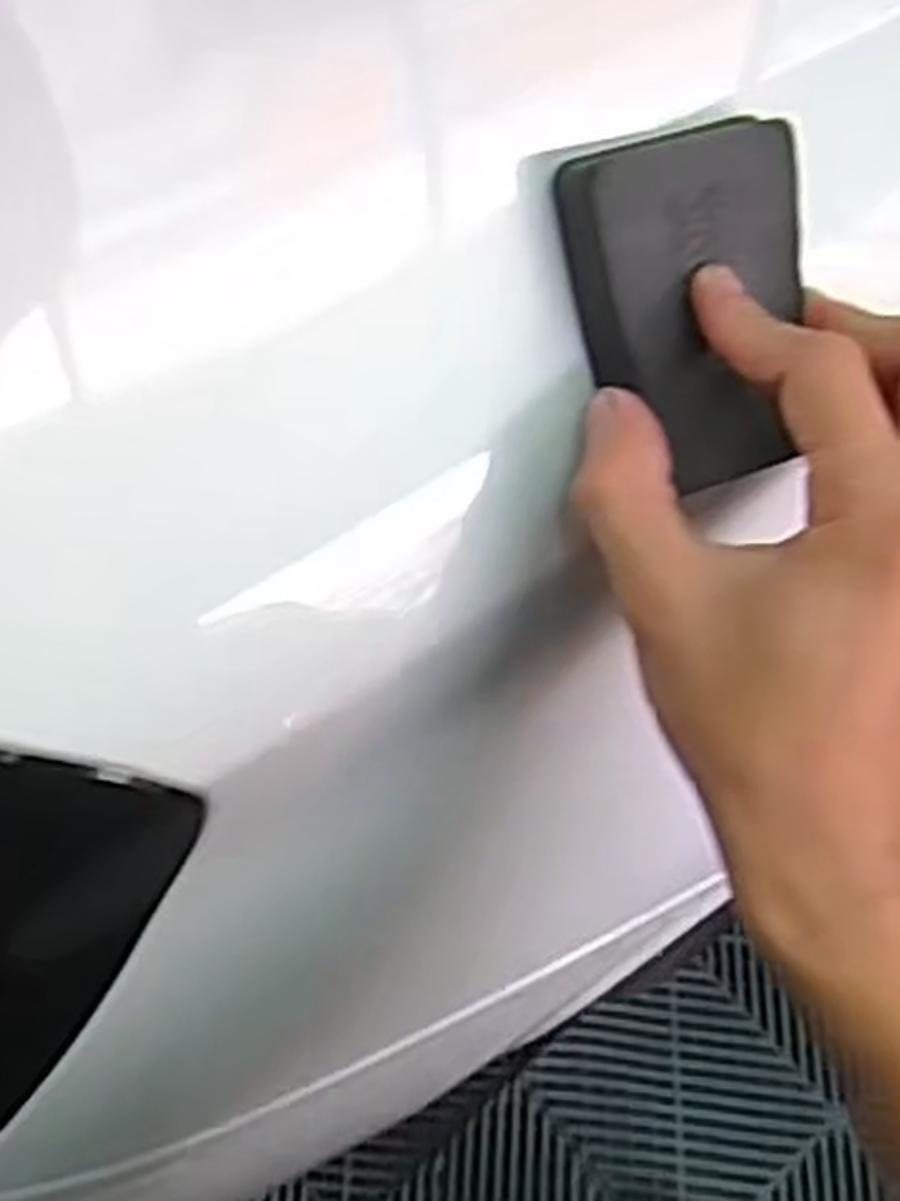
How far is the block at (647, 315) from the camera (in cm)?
32.9
